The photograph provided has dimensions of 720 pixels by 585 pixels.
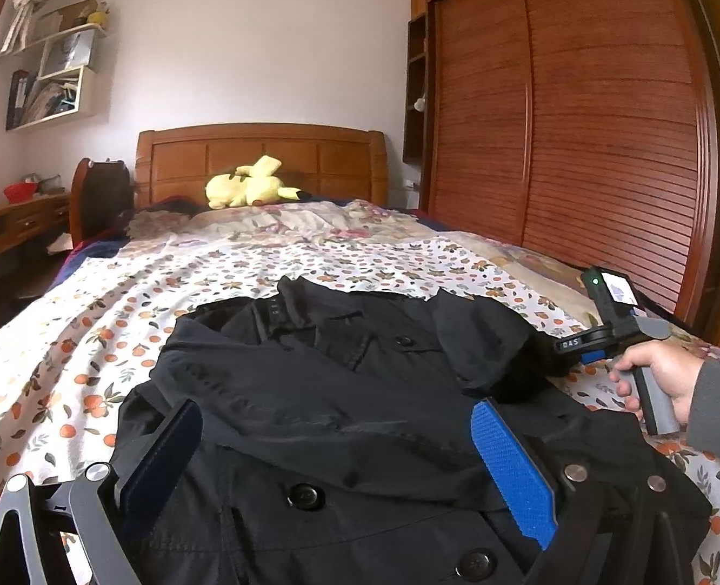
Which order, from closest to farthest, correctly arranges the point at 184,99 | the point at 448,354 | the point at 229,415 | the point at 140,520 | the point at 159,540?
the point at 140,520
the point at 159,540
the point at 229,415
the point at 448,354
the point at 184,99

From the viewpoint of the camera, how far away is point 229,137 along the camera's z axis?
5.402 feet

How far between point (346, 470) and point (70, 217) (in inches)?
49.09

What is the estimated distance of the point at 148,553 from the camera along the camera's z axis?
5.12 inches

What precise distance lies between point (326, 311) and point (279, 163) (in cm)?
136.0

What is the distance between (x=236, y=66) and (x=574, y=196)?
6.207ft

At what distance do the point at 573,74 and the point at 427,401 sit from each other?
3.838ft

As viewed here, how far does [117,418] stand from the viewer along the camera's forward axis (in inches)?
10.18

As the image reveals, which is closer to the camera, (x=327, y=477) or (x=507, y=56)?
(x=327, y=477)

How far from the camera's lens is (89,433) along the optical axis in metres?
0.226

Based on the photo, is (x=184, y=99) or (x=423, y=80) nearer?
(x=184, y=99)

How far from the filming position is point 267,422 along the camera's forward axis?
0.915 feet

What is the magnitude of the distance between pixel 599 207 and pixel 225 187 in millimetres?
1600

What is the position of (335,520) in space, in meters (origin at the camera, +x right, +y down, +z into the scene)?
(-0.015, 0.159, 0.194)

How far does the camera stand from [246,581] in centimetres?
13.4

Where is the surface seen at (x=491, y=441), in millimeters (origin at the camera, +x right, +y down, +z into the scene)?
(45, 49, 98)

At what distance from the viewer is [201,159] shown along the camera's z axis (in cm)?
160.4

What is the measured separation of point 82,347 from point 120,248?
78.8 cm

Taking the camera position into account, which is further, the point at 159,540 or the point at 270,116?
the point at 270,116

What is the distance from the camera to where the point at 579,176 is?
87.5 cm

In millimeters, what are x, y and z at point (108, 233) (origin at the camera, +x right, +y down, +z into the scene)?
(-997, -251, 1042)

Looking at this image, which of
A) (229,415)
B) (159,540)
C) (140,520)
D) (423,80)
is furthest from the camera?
(423,80)

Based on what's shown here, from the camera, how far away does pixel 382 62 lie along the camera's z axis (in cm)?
186.0
